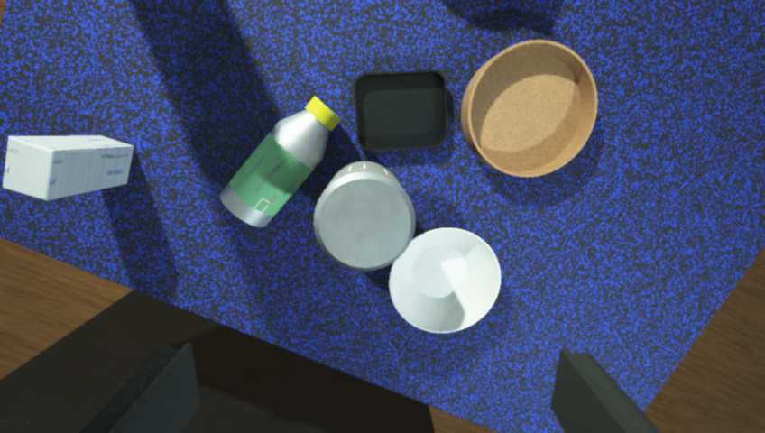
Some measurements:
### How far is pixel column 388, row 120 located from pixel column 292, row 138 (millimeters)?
Roughly 97 mm.

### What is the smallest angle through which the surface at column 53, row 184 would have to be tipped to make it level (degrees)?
Roughly 89 deg.

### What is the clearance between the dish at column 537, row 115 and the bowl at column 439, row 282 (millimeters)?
Roughly 64 mm.

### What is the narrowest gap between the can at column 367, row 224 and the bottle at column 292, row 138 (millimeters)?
Roughly 19 mm.

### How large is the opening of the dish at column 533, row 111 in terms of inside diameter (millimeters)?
Roughly 115 mm.

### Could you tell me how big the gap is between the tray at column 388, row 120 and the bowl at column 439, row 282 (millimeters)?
Roughly 77 mm.

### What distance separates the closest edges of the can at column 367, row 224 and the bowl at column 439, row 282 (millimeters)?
Roughly 19 mm.

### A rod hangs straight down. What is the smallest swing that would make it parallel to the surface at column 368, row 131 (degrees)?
Roughly 90 deg.

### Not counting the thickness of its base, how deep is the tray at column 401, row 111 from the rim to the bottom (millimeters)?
Roughly 11 mm.

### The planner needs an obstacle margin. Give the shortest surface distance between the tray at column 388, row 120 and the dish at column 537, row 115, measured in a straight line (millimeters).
Roughly 16 mm.

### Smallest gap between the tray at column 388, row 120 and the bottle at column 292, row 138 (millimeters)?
Roughly 15 mm.

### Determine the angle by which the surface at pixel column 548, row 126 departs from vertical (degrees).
Roughly 90 deg.

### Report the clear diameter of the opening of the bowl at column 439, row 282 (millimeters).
Roughly 107 mm.

